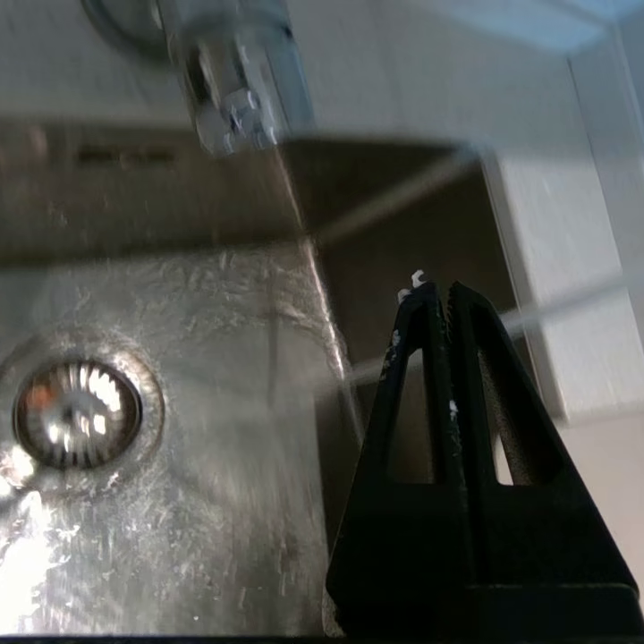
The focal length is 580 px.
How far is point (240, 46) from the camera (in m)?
0.208
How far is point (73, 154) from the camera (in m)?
0.290
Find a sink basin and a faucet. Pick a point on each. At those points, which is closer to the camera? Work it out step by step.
Sink basin: pixel (41, 247), depth ≈ 37.7 cm
Faucet: pixel (233, 47), depth ≈ 20.8 cm
Compare the depths: 20.8 < 37.7
Answer: faucet
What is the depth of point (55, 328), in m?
0.407
